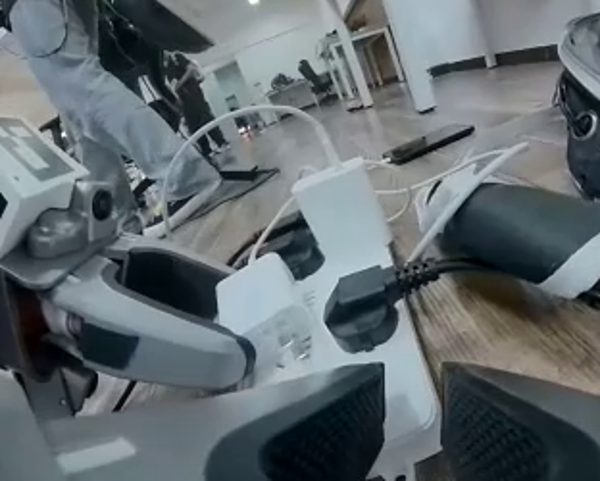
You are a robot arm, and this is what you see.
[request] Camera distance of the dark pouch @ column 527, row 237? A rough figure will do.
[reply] 0.09 m.
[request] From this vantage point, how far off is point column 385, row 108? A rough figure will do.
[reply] 1.27 m.
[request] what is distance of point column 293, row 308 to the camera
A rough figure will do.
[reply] 0.15 m.
